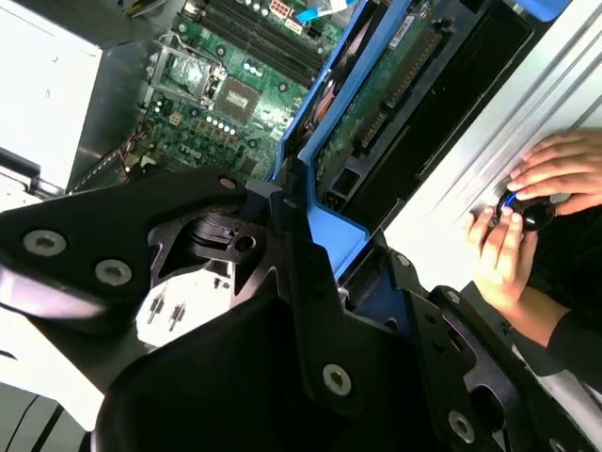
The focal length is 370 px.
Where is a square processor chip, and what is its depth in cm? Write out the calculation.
Position in the image: (237, 101)
Endpoints: (220, 92), (254, 109)
Apparent size = sqrt((254 - 220)**2 + (109 - 92)**2) = 38 px
Actual size ~ 4.1 cm
Depth = focal length * actual size / apparent size = 370 * 4.1 / 38 = 39.9 cm
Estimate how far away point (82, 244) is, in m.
0.07
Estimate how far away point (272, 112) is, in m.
0.42
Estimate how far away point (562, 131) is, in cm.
45.5
